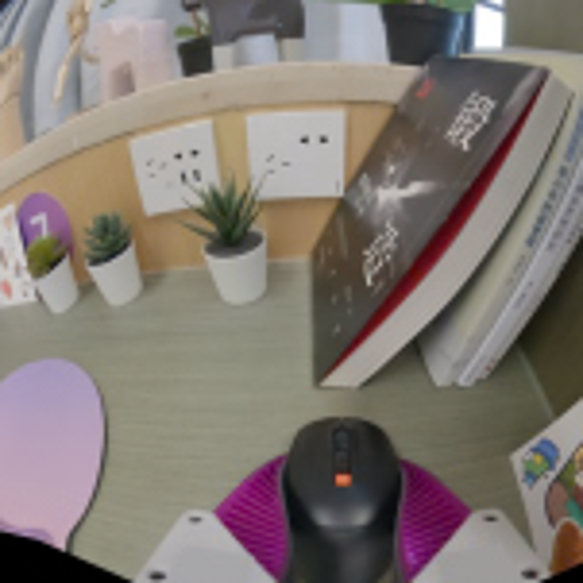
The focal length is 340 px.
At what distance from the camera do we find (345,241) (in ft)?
0.897

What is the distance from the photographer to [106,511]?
167mm

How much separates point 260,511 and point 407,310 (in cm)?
13.5

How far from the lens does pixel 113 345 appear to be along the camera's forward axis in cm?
29.7

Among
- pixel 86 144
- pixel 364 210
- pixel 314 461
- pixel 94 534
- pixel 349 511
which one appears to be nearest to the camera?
pixel 349 511

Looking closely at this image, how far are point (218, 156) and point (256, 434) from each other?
248mm

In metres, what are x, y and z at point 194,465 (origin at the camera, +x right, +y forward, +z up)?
(-0.068, 0.198, -0.112)

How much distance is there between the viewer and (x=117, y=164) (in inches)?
12.04

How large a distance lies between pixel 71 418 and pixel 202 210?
0.214m

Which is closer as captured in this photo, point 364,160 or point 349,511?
point 349,511

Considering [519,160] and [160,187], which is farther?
[160,187]

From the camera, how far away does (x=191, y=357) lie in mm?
277

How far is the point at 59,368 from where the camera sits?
0.896ft

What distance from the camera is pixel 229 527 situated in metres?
0.086

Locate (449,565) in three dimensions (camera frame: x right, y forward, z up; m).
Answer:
(0.039, 0.058, -0.071)

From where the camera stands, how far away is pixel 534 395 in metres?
0.205

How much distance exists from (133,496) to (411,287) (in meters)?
0.224

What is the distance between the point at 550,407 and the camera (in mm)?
193

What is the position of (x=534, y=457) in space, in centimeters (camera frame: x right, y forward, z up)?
(15.0, 15.1, -10.1)

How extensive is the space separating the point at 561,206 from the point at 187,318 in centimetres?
31.4

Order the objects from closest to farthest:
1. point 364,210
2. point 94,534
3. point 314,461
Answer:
point 314,461, point 94,534, point 364,210

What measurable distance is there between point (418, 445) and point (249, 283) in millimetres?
200
